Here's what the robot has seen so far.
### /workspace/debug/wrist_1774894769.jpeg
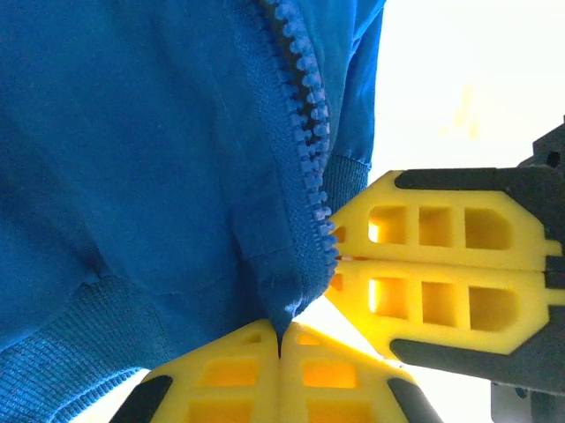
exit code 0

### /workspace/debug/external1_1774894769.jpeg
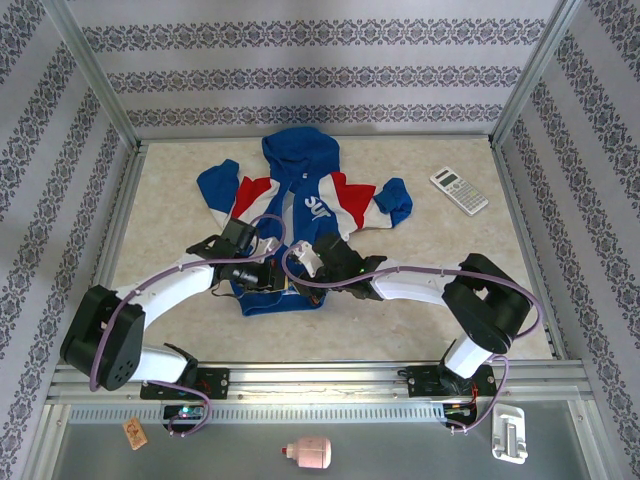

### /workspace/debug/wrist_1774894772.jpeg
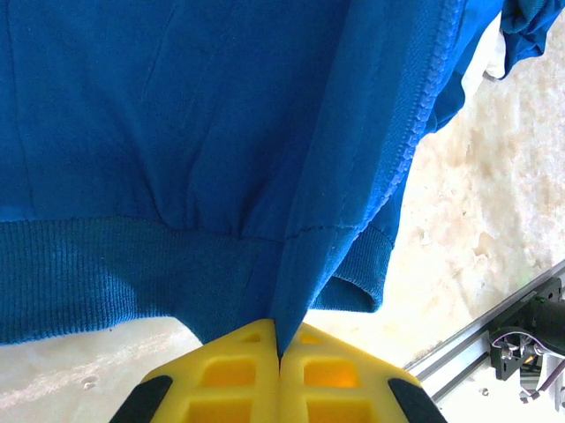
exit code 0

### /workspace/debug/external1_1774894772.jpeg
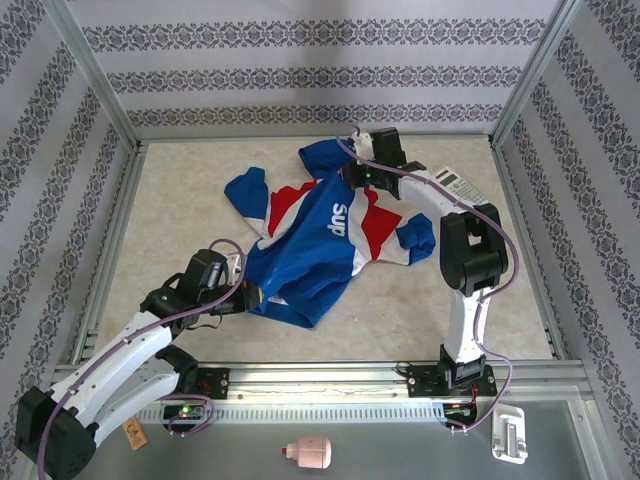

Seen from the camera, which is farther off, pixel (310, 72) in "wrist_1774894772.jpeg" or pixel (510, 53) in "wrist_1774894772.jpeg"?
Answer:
pixel (510, 53) in "wrist_1774894772.jpeg"
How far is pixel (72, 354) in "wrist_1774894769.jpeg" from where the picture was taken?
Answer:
4.0 inches
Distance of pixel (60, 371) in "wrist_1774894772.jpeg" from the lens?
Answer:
5.8 inches
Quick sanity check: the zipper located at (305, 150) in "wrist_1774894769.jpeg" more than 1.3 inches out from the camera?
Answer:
yes
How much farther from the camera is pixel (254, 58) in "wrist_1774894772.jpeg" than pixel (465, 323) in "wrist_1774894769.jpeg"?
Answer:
2.7 inches
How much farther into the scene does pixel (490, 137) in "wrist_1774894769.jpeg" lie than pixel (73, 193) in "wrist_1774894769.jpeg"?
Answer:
9.9 inches
